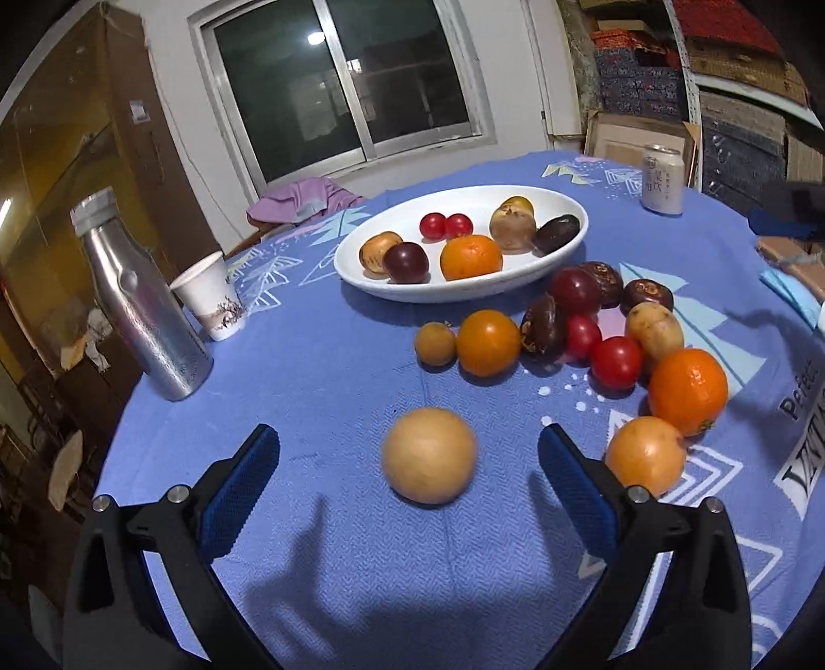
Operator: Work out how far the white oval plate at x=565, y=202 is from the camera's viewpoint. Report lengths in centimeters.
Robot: 28.7
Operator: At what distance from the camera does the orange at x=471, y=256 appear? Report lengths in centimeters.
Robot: 21.4
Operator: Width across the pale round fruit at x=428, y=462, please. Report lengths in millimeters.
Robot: 42
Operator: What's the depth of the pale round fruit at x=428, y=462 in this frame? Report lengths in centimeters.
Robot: 11.9
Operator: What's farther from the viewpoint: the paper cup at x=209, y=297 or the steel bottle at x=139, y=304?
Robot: paper cup
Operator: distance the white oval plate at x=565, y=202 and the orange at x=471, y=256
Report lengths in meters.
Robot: 0.170
